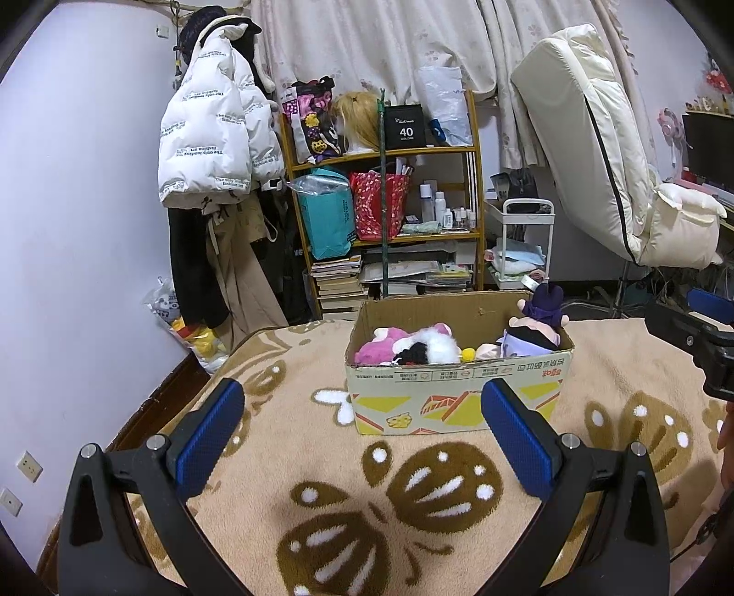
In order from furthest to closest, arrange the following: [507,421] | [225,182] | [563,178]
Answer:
[563,178] → [225,182] → [507,421]

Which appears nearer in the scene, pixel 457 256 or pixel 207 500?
pixel 207 500

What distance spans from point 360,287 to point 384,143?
1.807 feet

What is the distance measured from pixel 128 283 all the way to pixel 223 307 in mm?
423

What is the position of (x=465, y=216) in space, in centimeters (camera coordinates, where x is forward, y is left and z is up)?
(103.3, -40.3, 32.8)

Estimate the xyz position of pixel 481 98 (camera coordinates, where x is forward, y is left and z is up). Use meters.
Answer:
(0.868, -0.487, 0.824)

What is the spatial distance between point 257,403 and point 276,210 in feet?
3.177

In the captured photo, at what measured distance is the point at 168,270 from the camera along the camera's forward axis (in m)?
0.995

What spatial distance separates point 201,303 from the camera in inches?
36.29

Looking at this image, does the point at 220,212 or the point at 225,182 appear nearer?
the point at 225,182

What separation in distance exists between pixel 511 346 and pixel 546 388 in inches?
2.59

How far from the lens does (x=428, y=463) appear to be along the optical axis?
0.870 ft

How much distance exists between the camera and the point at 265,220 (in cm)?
106.4

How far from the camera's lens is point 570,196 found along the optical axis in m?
0.774

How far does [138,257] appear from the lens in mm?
852

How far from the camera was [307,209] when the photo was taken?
0.951 metres

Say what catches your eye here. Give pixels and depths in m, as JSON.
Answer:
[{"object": "white-and-black plush", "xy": [431, 349], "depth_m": 0.257}, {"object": "blanket", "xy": [285, 413], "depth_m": 0.357}, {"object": "box", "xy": [459, 367], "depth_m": 0.247}, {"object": "doll", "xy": [535, 328], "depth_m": 0.274}]

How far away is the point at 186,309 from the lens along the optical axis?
2.972 ft
